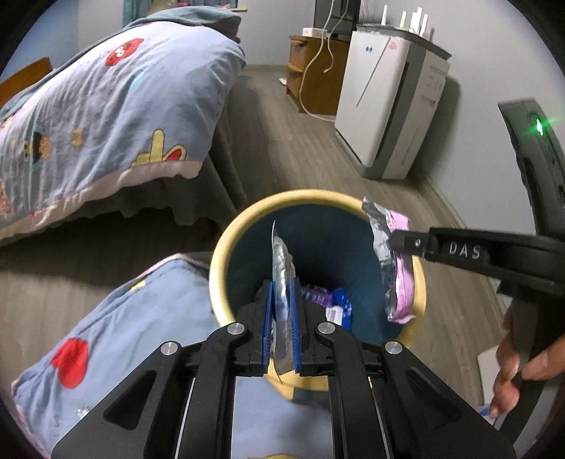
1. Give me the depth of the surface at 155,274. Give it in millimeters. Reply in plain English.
The range from the camera to the surface at 155,274 is 241 millimeters.
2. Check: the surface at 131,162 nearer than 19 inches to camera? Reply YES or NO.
YES
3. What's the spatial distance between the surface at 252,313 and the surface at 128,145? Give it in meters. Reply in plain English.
The estimated distance from the surface at 128,145 to the surface at 252,313 is 0.260 meters.
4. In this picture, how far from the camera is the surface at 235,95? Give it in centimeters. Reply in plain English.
The camera is separated from the surface at 235,95 by 137.1 centimeters.
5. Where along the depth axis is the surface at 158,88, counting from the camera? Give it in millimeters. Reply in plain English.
The estimated depth of the surface at 158,88 from the camera is 185 millimeters.
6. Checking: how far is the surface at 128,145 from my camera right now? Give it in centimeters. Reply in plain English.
In camera coordinates, the surface at 128,145 has a depth of 20.7 centimeters.
